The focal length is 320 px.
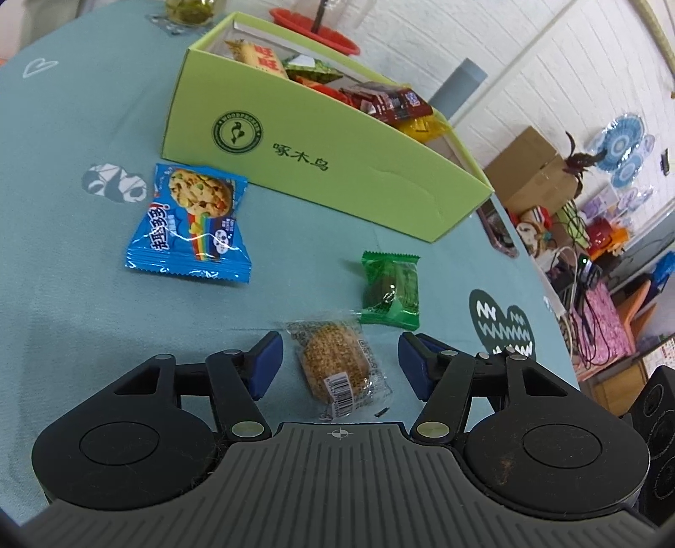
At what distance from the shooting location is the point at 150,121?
0.690 feet

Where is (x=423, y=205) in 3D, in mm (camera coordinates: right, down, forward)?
(72, -54, 279)

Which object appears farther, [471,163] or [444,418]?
[471,163]

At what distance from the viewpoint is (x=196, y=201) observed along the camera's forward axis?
0.167m

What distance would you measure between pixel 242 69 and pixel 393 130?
4.43 inches

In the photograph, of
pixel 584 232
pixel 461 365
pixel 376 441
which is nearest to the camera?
pixel 376 441

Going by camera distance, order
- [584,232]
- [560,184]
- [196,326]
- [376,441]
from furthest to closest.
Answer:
[584,232]
[560,184]
[196,326]
[376,441]

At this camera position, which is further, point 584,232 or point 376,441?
point 584,232

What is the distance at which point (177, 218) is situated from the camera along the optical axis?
0.156 m

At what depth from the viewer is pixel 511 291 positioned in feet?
1.296

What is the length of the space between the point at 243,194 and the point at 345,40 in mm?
497

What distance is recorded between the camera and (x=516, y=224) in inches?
32.72

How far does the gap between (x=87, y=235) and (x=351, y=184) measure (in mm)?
198

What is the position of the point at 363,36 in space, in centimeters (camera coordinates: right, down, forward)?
(4.1, -49.7, 55.6)

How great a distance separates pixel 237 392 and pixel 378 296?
0.499ft

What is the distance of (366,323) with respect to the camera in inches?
8.69

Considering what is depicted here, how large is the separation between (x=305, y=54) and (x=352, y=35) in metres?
0.385

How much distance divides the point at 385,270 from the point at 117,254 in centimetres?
17.7

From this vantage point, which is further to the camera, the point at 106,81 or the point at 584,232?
the point at 584,232

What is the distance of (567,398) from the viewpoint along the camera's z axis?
2.41 inches

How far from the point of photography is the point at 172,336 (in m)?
0.143

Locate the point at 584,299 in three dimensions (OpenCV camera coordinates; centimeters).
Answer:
(85.0, 12.6, 87.1)

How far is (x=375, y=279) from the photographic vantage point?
22.6cm
